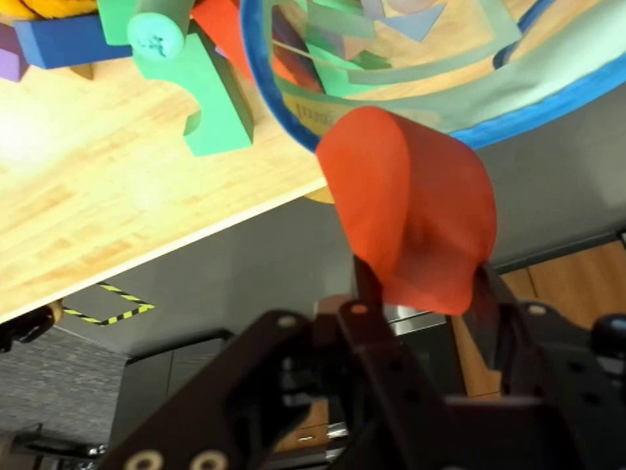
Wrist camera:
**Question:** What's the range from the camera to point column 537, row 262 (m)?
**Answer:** 2.317 meters

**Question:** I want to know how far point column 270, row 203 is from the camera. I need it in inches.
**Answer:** 27.8 inches

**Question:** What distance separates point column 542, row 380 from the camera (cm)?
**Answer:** 9.8 centimeters

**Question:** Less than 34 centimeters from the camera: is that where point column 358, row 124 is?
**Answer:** yep

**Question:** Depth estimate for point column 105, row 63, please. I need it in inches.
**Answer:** 20.7 inches

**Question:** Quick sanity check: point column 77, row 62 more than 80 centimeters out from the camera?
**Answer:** nope

